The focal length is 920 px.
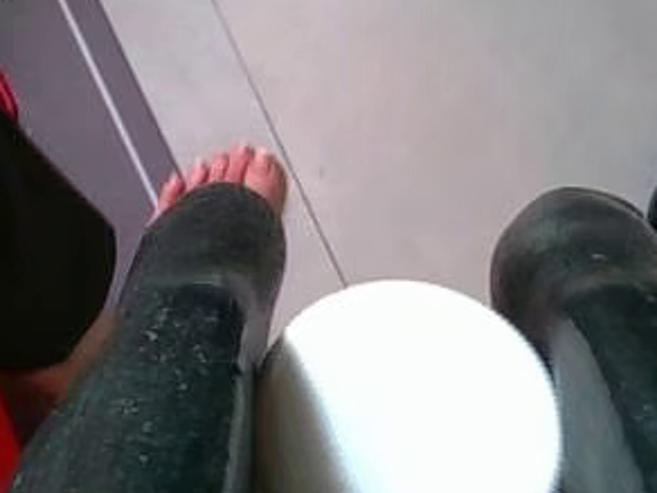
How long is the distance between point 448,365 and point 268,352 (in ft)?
0.052

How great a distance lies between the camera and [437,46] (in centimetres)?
64.6

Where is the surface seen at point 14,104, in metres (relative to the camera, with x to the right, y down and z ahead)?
(-0.265, -0.121, 0.771)

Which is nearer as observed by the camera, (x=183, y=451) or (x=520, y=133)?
(x=183, y=451)

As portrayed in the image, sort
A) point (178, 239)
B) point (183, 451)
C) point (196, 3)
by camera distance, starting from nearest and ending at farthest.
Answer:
point (183, 451) → point (178, 239) → point (196, 3)

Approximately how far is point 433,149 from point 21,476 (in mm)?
596

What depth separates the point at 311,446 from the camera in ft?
0.248

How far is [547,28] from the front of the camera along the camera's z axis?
0.617 metres

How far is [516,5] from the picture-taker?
2.044 ft

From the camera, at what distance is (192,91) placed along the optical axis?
0.710m

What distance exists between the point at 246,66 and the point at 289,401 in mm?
638

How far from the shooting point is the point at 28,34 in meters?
0.771

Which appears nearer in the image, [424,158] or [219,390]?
[219,390]

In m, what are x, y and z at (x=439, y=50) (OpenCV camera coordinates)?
(0.079, -0.140, 0.645)

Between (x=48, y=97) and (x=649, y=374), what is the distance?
2.494 feet

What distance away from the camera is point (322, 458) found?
0.075 meters

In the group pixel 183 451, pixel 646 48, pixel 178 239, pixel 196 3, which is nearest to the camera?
pixel 183 451

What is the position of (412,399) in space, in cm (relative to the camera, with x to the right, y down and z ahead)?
(0.7, 1.3, 7.7)

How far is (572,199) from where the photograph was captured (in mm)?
96

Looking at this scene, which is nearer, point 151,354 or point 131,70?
point 151,354

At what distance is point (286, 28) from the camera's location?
0.686 metres
